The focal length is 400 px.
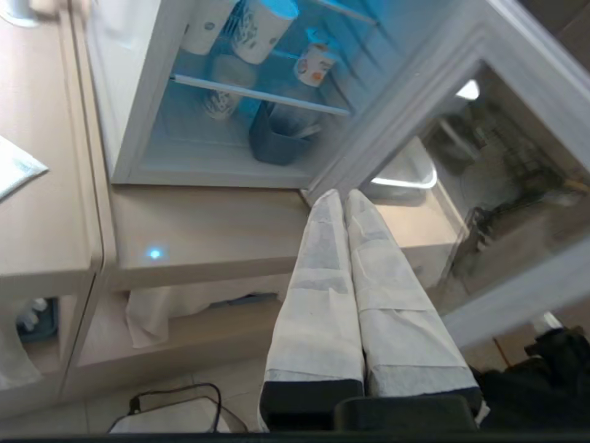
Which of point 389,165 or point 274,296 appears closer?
point 389,165

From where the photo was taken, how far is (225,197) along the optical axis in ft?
2.307

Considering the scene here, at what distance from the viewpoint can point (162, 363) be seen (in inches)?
44.17

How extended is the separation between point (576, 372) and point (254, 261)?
49.4 centimetres

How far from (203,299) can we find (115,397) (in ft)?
1.684

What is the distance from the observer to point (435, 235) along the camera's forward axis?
76.9 centimetres

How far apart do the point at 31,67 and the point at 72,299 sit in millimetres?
376

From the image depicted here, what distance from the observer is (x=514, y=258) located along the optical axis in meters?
0.599

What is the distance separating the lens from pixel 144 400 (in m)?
1.277

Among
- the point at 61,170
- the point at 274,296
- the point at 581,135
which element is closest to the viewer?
the point at 581,135

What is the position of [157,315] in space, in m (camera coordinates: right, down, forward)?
(-0.327, 0.223, 0.958)

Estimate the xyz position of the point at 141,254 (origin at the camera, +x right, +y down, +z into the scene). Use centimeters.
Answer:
(-21.6, 4.7, 57.0)

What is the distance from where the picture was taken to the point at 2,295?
50.2 cm

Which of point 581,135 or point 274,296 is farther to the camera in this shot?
point 274,296

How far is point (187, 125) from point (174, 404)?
3.328 ft

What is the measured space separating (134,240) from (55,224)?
0.099 m

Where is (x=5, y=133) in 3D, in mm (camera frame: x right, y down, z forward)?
(-401, -122, 568)

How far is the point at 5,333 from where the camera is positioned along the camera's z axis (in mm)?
778

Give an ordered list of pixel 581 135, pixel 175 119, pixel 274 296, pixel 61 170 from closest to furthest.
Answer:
pixel 581 135
pixel 61 170
pixel 175 119
pixel 274 296

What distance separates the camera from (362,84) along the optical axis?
64.7 cm

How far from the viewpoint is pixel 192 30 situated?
0.513 meters

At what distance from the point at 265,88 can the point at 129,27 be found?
0.739 ft

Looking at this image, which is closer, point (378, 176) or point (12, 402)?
point (378, 176)
